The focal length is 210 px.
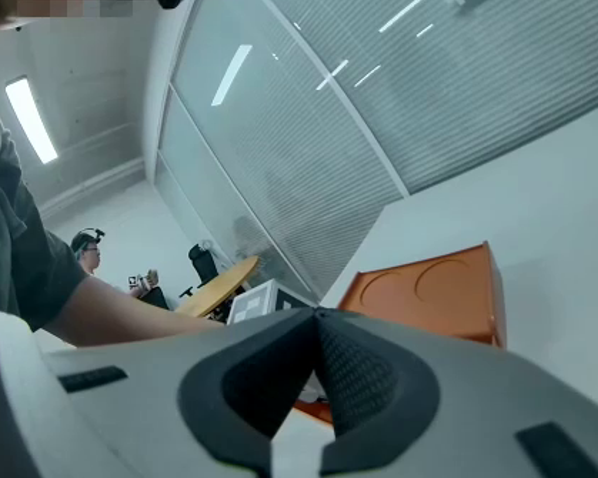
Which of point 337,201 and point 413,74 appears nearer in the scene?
point 413,74

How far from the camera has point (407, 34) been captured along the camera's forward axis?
0.467 m

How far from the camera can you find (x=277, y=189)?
1.317 meters

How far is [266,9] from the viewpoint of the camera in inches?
25.31

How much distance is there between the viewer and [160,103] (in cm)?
161.4

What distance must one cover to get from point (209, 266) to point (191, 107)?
7.028ft

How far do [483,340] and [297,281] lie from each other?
171.8 cm

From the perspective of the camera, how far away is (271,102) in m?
0.952

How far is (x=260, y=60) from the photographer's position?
0.835 meters

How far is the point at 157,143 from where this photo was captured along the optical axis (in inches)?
83.41

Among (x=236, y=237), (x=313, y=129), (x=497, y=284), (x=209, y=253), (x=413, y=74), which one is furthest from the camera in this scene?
(x=209, y=253)

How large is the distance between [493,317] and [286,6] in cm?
118.5

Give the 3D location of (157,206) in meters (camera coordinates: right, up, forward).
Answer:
(-2.346, 0.473, 3.199)

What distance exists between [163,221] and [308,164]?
3.130 metres

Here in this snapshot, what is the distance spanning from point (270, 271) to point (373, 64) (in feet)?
6.015

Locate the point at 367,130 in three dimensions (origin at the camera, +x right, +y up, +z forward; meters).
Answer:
(0.275, 0.430, 0.760)

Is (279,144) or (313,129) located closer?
(313,129)

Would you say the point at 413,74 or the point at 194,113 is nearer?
the point at 413,74

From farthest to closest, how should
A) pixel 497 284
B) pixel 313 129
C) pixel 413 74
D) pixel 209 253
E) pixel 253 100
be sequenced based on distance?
pixel 209 253 → pixel 253 100 → pixel 313 129 → pixel 413 74 → pixel 497 284

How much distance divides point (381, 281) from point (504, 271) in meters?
0.206

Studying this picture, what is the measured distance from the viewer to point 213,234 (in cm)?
247.0

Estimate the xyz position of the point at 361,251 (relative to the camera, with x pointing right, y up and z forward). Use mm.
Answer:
(205, -45, 692)

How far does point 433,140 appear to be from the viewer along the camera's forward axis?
0.646 m
